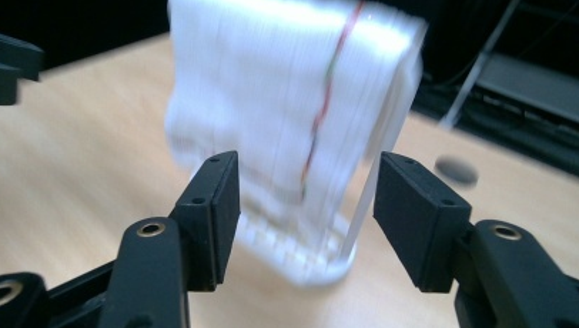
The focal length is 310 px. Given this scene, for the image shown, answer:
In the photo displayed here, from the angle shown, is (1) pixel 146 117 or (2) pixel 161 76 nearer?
(1) pixel 146 117

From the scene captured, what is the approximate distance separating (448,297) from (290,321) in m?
0.134

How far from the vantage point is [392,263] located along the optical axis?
0.909 feet

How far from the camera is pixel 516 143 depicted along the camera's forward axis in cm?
155.4

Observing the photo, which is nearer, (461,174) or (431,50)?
(461,174)

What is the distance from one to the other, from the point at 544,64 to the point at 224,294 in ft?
6.280

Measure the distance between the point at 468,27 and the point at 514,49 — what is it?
0.265 metres

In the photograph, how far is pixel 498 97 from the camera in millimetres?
1810

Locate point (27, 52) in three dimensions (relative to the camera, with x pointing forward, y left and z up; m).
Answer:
(0.186, 0.161, 0.069)

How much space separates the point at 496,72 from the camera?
1.380 meters

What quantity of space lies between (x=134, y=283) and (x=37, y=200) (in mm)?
323

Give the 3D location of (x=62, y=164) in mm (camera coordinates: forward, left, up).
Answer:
(330, 248, -1)

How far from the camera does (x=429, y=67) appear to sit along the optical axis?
1.924m

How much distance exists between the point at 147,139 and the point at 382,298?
308 mm

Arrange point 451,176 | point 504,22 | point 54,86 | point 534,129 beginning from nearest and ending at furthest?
1. point 451,176
2. point 54,86
3. point 504,22
4. point 534,129

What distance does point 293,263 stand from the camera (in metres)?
0.254

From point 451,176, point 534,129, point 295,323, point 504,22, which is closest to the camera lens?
point 295,323

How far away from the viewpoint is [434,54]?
1873mm

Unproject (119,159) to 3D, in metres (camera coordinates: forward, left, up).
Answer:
(0.342, 0.191, 0.006)

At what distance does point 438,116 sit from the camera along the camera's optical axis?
167.3cm

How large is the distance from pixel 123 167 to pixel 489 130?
1.780 m

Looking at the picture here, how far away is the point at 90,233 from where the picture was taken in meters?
0.272

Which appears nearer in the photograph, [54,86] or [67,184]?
[67,184]
